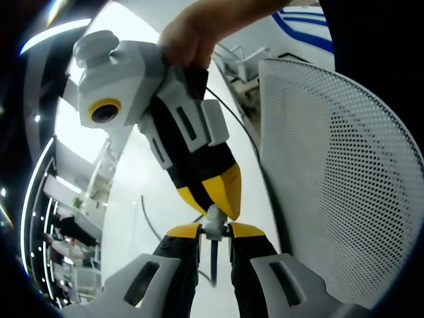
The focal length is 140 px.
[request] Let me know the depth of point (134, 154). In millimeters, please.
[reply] 902 mm
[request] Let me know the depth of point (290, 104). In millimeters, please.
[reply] 144 mm
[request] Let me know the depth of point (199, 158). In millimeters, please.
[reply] 100 mm
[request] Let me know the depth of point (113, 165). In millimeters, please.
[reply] 1596 mm
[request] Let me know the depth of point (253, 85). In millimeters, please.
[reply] 1581 mm
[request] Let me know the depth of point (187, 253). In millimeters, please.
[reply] 62 mm
